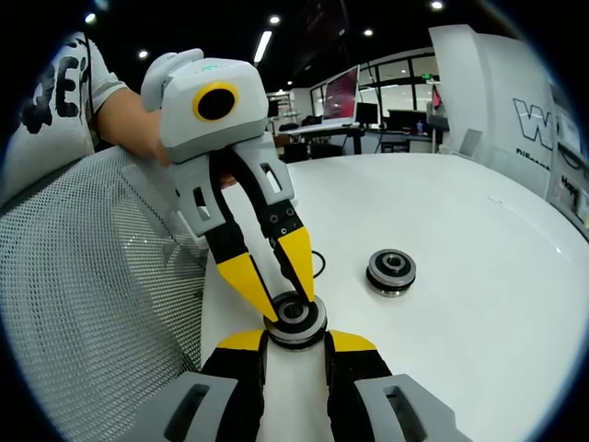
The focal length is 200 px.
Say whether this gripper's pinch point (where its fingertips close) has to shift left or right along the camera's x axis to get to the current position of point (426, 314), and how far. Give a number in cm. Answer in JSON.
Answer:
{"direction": "right", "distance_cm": 9.7}

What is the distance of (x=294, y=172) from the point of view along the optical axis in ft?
1.603

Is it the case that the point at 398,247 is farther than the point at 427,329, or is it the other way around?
the point at 398,247

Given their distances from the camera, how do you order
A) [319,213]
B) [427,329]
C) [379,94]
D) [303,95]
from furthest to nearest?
[303,95]
[379,94]
[319,213]
[427,329]

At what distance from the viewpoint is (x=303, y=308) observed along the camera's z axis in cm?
12.0

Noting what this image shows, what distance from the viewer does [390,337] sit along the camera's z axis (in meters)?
0.110

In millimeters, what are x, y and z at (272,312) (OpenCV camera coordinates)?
(-15, 48, 114)

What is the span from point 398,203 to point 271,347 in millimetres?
273

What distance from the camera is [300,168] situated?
1.700 feet

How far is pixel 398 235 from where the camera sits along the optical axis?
8.21 inches

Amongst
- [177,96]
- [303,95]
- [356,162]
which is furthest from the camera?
[303,95]

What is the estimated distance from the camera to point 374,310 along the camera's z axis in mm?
132

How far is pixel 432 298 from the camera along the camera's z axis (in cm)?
12.8

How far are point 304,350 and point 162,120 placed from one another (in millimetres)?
161

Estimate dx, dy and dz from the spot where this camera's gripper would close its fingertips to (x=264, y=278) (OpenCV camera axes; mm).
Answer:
(-34, -22, 51)

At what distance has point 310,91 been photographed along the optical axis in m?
4.570

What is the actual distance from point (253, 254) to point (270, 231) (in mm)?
93

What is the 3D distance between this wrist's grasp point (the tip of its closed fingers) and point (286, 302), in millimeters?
19

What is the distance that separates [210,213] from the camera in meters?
0.111

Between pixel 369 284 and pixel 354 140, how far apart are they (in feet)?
2.542

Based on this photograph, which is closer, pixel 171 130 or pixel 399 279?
pixel 171 130

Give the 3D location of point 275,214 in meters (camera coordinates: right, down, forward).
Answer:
(-0.014, -0.014, 0.124)

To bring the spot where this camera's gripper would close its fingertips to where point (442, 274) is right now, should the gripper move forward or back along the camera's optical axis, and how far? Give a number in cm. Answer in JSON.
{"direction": "forward", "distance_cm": 2.0}

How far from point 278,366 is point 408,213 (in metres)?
0.255

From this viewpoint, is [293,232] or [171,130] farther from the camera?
[293,232]

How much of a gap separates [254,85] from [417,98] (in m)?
4.131

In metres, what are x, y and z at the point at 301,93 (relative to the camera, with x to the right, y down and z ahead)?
(0.136, -4.130, 4.564)
